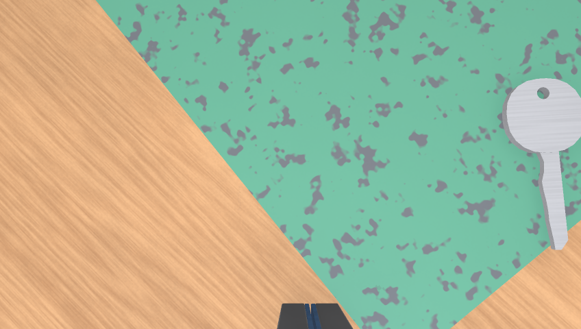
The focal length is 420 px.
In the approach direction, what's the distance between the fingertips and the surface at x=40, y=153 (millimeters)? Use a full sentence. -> Ignoring sideways offset, the surface at x=40, y=153 is ahead of the fingertips along the gripper's axis by 13 mm.
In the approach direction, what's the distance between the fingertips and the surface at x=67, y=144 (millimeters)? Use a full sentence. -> Ignoring sideways offset, the surface at x=67, y=144 is ahead of the fingertips along the gripper's axis by 13 mm.
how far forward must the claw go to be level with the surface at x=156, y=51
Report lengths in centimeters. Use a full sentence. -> The approach-axis offset between the TCP and the surface at x=156, y=51 is 1.2 cm.
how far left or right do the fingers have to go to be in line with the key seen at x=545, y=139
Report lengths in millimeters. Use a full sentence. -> The lateral shift required before the jaws line up with the key seen at x=545, y=139 is 77 mm right.
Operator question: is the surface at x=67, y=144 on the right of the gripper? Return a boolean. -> false
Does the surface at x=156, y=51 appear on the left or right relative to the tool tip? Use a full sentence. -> To line up with the surface at x=156, y=51, the gripper must shift left.
